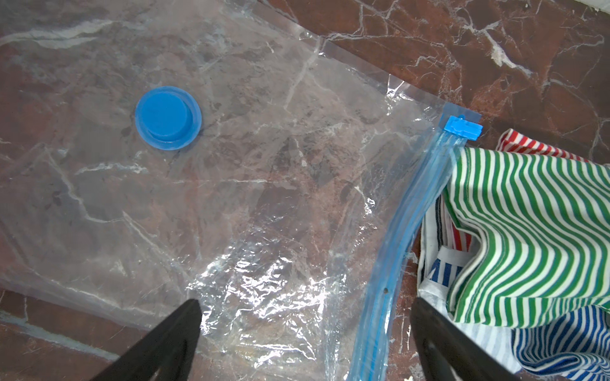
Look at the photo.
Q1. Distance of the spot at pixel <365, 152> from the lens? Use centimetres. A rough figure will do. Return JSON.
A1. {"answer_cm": 22}

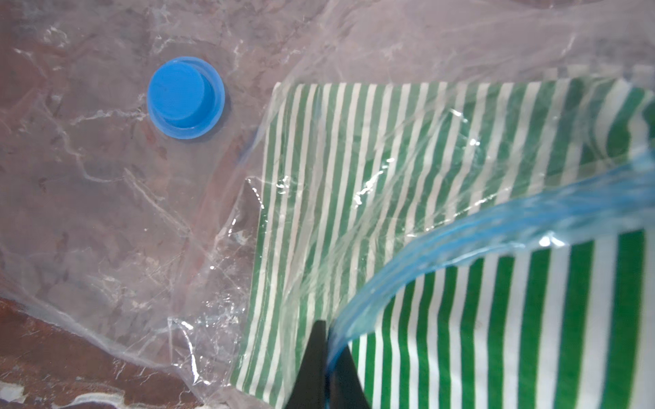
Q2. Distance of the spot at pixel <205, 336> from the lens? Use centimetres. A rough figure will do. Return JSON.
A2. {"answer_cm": 16}

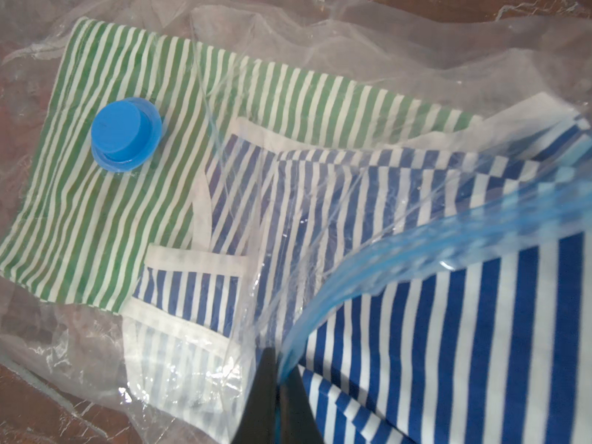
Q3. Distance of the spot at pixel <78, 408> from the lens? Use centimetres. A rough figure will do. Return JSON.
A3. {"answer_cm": 16}

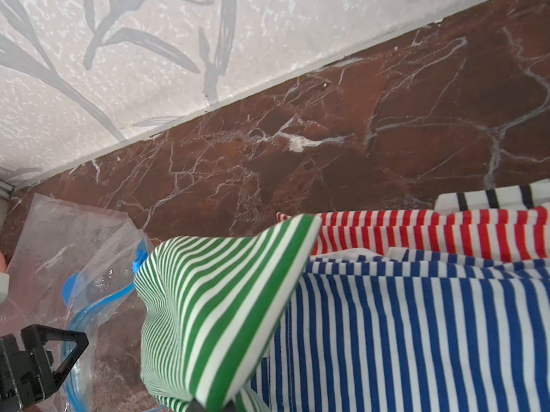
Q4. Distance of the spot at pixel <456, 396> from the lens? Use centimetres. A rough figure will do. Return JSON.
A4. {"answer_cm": 21}

